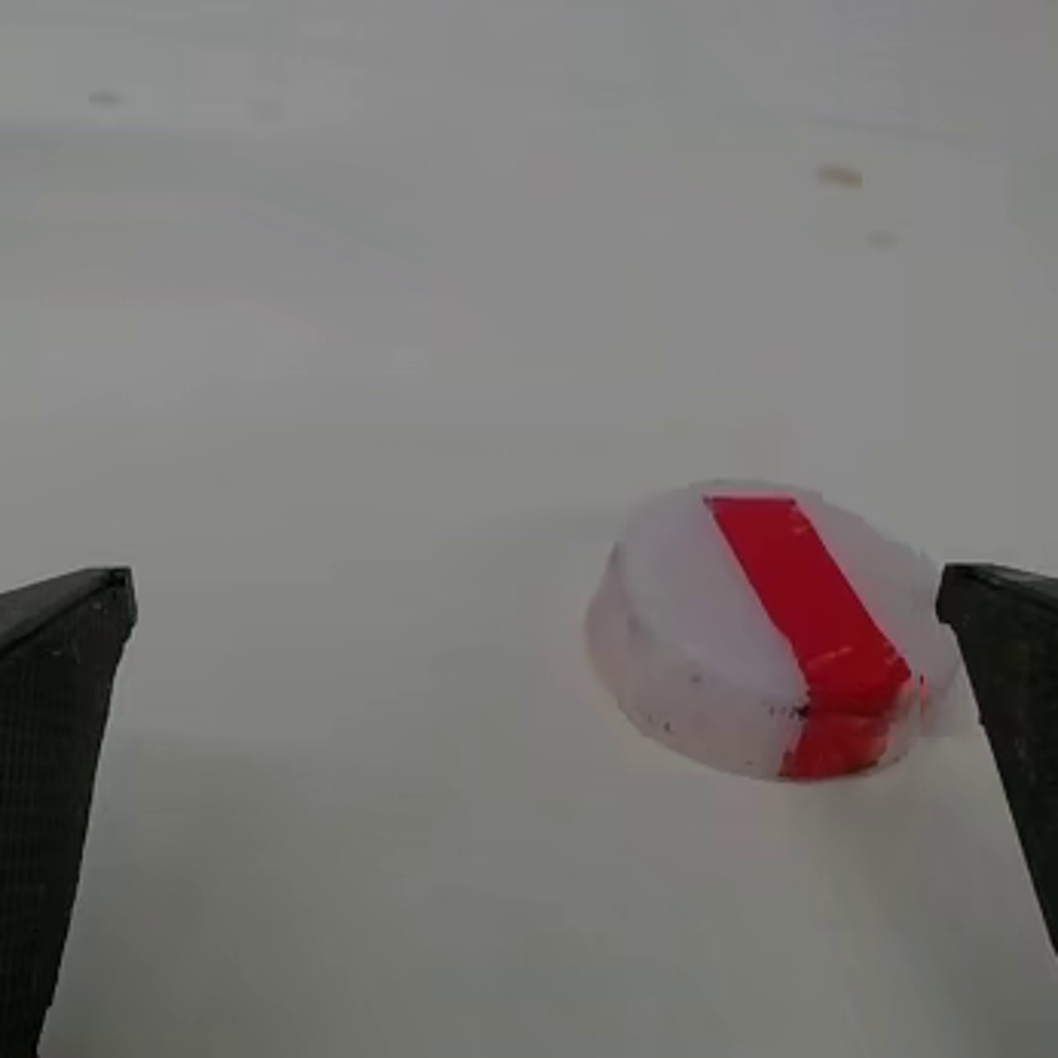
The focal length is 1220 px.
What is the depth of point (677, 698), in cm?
13.5
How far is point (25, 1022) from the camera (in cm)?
7.6
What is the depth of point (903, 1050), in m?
0.101
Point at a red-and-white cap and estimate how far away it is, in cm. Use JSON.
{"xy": [769, 637], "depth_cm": 13.8}
